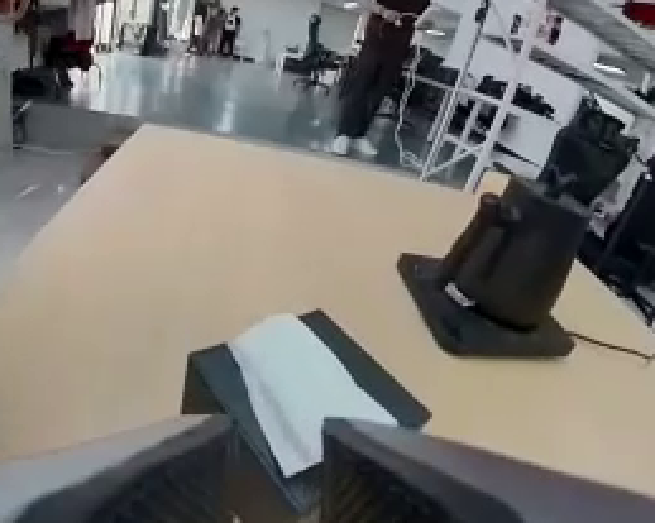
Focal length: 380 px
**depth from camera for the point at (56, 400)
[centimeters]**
22.2 cm

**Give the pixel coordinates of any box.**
(218, 385)

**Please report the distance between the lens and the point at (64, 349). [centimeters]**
25.6 cm

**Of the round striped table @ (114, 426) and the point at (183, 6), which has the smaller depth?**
round striped table not visible

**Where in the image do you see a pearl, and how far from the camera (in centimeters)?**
not in the image

